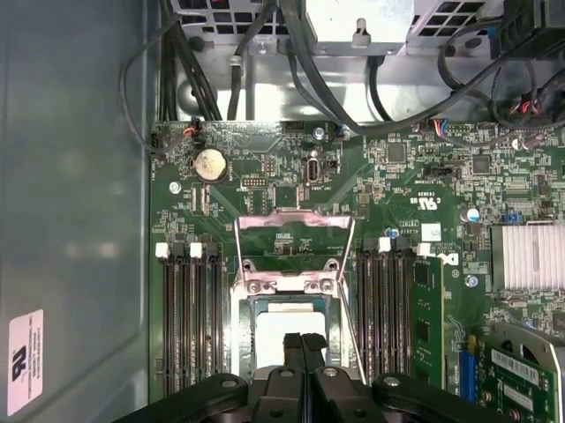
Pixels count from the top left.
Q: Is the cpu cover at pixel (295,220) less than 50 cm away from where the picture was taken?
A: Yes.
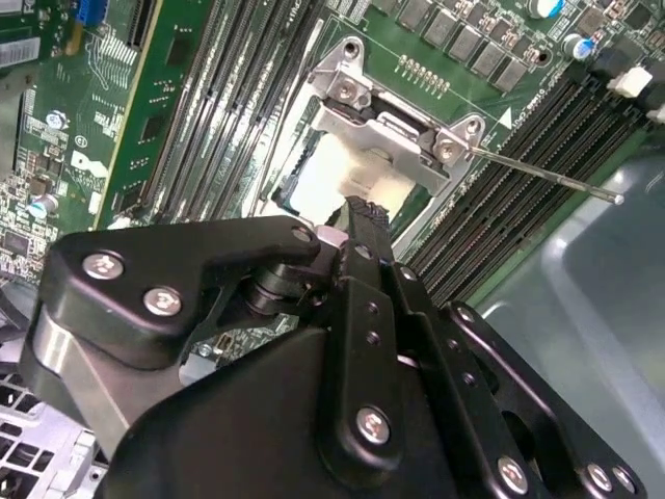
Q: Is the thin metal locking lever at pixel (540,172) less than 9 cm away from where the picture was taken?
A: No.
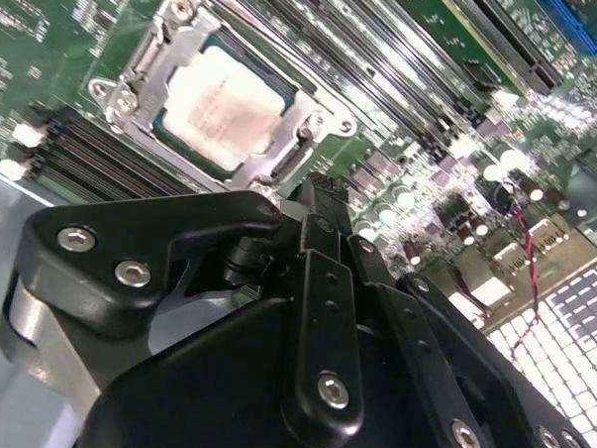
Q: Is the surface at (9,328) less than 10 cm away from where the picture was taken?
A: Yes.
